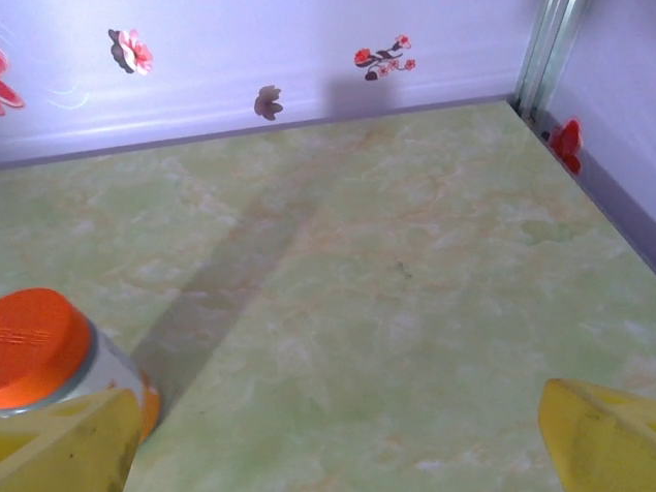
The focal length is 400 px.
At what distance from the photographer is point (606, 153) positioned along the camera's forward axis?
40.2 centimetres

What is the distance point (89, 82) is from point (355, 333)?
0.38 metres

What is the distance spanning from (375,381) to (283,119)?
332 mm

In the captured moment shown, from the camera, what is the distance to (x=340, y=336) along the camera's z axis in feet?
0.93

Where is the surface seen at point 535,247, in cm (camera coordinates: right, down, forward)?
(17.1, 0.1, 32.7)

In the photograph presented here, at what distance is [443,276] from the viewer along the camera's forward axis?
0.31 metres

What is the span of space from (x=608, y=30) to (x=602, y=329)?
291 millimetres

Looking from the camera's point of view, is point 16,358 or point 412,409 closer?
point 16,358

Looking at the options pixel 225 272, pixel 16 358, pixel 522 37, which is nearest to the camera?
pixel 16 358

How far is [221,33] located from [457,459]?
16.42 inches

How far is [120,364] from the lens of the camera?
8.37 inches

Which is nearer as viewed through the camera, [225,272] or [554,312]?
[554,312]

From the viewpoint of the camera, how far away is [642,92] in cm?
35.1

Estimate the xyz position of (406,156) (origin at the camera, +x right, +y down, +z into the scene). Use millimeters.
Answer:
(81, -92, 415)

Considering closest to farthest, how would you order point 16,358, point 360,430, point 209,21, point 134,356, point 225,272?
point 16,358
point 360,430
point 134,356
point 225,272
point 209,21

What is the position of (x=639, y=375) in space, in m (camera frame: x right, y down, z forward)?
(0.200, 0.083, 0.253)

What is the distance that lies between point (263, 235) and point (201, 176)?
11.4 centimetres

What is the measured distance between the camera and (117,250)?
35.2cm

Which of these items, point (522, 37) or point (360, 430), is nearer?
point (360, 430)

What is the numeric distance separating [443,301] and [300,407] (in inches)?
5.05

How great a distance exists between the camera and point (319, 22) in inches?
16.00

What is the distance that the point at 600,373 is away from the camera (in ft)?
0.84

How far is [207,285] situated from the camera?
1.053ft
